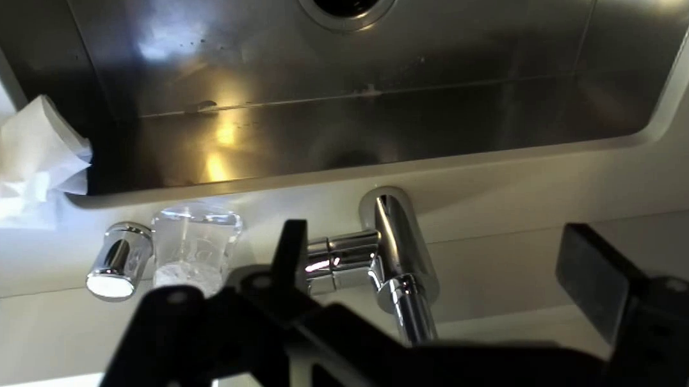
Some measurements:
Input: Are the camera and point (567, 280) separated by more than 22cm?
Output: No
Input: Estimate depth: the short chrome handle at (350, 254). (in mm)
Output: 398mm
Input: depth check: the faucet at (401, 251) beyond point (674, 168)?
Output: No
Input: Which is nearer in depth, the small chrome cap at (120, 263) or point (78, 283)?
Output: The small chrome cap at (120, 263)
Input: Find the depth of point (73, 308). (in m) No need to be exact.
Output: 0.46m
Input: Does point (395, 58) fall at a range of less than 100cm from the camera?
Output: Yes
